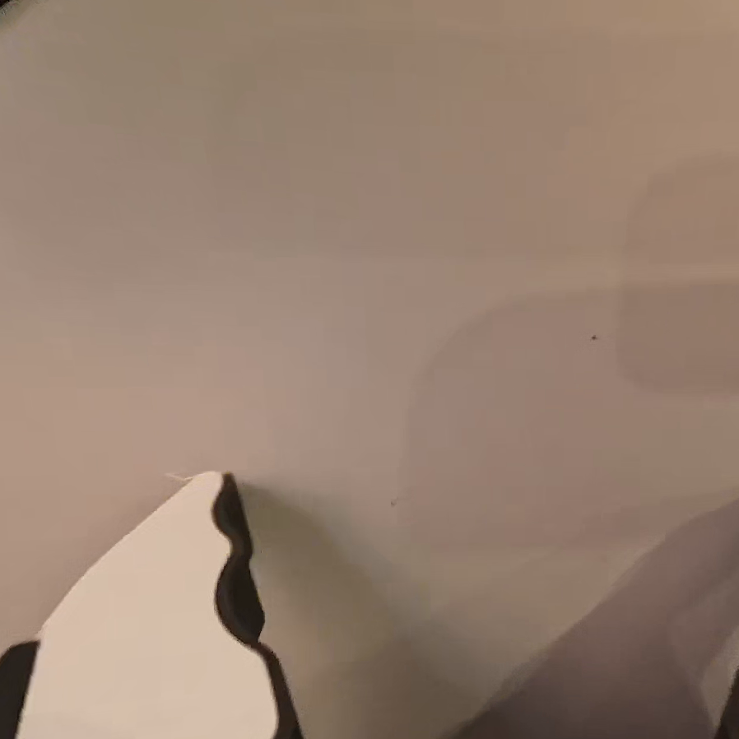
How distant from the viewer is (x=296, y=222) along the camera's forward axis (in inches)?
6.31

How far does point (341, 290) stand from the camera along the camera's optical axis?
15.4cm

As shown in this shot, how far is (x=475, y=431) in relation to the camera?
0.139m

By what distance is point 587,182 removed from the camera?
0.486 ft

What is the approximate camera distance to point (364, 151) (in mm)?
161

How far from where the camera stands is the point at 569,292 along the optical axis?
14.2 centimetres

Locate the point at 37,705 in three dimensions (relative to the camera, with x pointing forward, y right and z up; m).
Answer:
(0.078, -0.036, -0.039)

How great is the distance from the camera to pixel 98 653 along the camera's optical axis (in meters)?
0.084

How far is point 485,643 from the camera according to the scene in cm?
12.6

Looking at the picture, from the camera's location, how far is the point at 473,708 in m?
0.123
